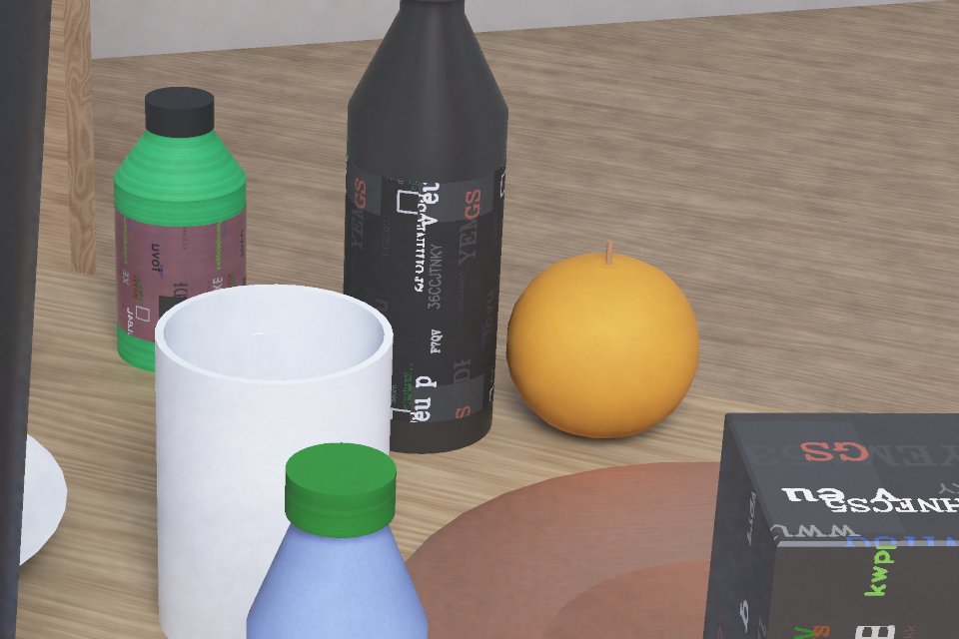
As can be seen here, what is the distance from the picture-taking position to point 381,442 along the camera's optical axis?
81.5 cm

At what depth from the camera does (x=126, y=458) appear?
963mm

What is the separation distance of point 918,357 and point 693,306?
1.006ft

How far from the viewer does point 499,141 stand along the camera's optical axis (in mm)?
940

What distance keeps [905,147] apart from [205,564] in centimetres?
299.6

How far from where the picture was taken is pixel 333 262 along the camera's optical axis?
3.162 meters

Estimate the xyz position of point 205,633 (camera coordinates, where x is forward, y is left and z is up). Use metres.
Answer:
(0.822, 0.097, -0.111)

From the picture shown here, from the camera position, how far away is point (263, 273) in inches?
122.74

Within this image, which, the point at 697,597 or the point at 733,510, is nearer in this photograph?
the point at 733,510

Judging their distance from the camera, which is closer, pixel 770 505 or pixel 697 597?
pixel 770 505

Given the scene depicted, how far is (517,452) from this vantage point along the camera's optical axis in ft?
3.226

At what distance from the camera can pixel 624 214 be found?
3.370 metres

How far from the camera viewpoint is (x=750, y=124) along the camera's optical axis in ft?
12.304

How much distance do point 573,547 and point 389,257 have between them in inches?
5.64

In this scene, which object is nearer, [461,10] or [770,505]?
[770,505]

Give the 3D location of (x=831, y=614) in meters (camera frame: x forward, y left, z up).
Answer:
(0.474, -0.072, -0.060)

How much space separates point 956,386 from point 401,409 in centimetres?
202.3
